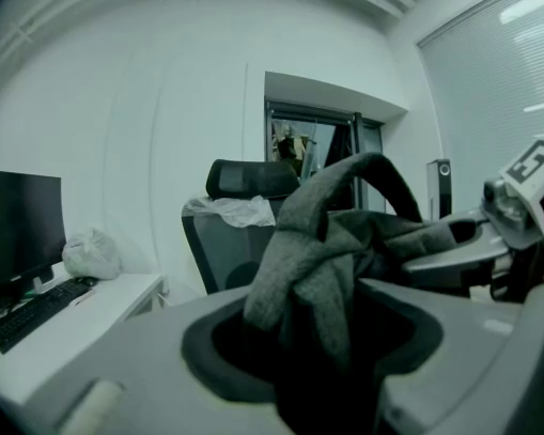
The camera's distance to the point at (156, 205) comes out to 0.715 m.
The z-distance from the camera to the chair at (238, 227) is 0.574 m.
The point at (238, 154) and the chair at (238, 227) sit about 0.366 m from each other.
